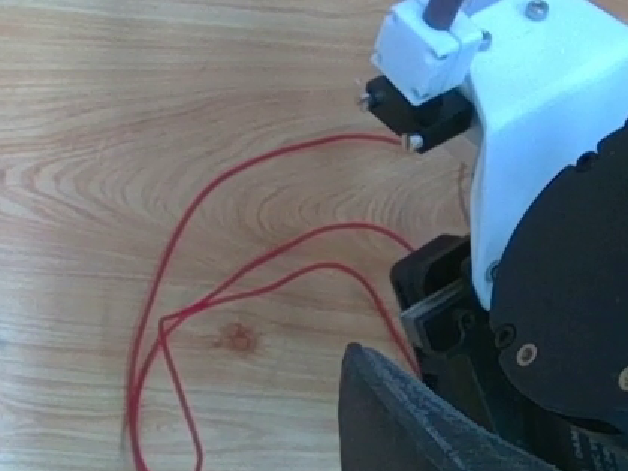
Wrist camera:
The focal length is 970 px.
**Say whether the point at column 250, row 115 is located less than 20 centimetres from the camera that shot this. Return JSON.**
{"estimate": false}

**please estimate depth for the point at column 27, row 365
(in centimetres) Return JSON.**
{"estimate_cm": 34.6}

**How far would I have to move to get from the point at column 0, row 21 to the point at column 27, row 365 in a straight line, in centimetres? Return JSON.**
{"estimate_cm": 13.0}

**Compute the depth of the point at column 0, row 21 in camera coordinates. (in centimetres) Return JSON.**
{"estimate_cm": 35.5}

